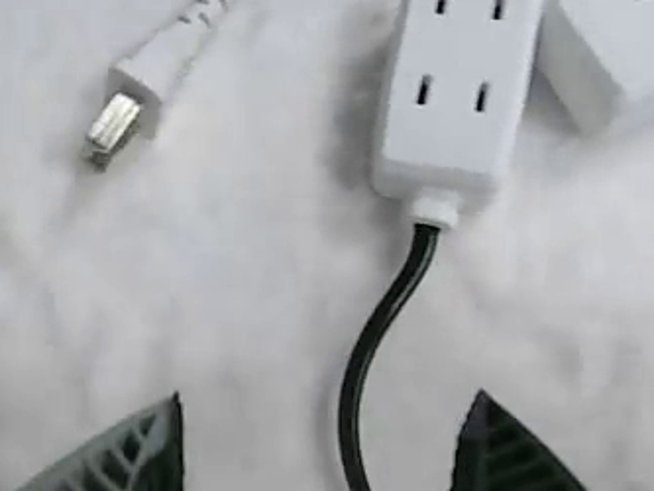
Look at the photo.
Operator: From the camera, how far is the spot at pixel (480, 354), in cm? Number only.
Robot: 16.9
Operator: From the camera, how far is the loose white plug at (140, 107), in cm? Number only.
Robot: 17.1
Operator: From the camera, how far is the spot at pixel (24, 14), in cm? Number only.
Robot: 19.1
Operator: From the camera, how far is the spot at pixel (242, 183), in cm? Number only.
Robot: 17.9
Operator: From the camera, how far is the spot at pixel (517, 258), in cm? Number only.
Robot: 17.4
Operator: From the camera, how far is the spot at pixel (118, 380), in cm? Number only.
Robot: 16.8
